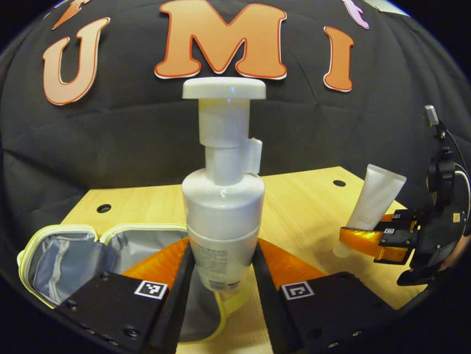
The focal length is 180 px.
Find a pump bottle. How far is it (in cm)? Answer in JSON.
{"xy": [223, 213], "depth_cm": 8.2}
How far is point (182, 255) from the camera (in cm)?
11.2
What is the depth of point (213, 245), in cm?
9.3
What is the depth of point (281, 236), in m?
0.397
